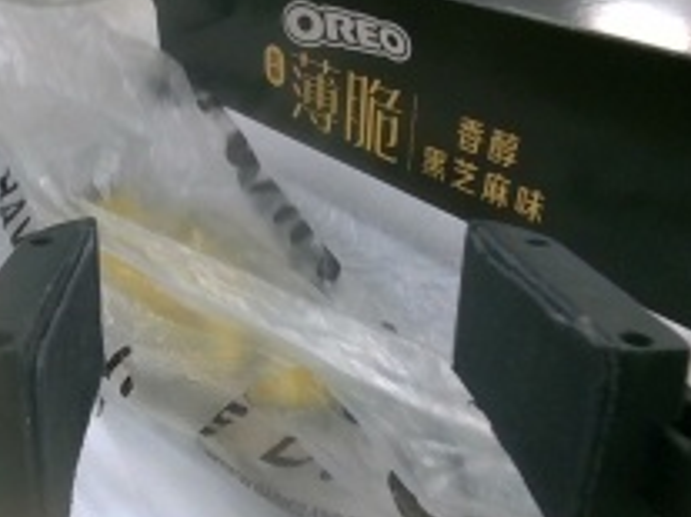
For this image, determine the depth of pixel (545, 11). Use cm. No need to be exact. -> 16cm.
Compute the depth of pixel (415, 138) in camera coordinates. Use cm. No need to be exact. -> I'd say 19cm.
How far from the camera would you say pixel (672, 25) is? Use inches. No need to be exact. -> Roughly 6in.
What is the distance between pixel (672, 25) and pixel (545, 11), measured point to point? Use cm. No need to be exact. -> My estimate is 2cm.
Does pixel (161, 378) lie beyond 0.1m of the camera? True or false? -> True
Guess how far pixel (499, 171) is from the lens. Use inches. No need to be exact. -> Close to 7in.
